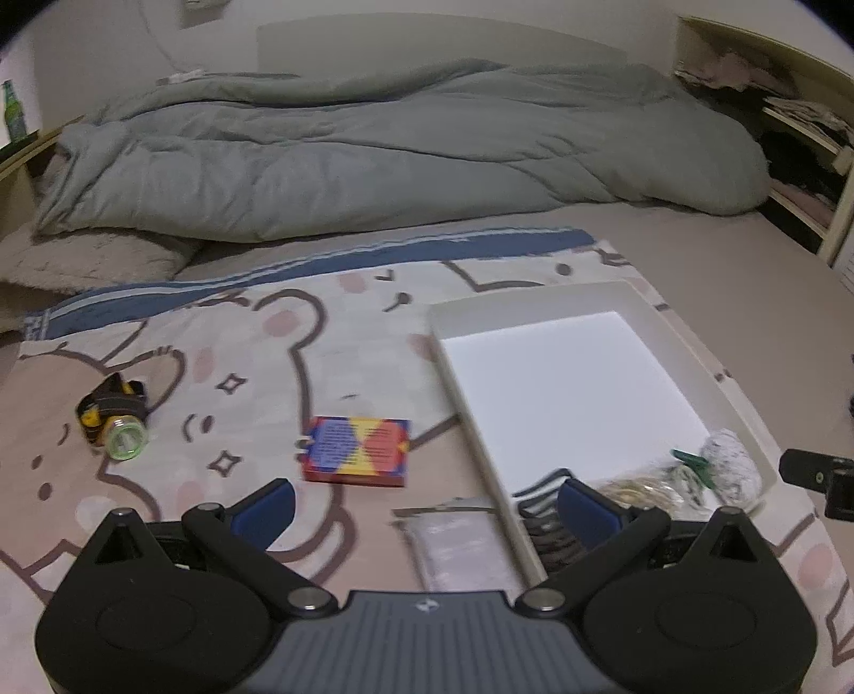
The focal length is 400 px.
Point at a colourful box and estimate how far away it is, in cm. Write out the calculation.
Position in the image: (348, 449)
Opposite edges: (305, 447), (406, 453)
Size in pixels = sqrt((406 - 305)**2 + (453 - 447)**2) = 101 px
Physical size ~ 9.0 cm
Distance from the camera = focal length * physical size / size in pixels = 400 * 9.0 / 101 = 35.6 cm
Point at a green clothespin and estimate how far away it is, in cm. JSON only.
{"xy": [698, 463], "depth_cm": 31.3}
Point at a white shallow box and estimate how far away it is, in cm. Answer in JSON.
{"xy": [576, 377], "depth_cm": 41.4}
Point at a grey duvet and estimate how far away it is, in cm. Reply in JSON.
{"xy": [220, 157], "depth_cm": 53.5}
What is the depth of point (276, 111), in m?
0.637
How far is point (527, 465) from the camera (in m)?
0.345
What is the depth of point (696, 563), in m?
0.061
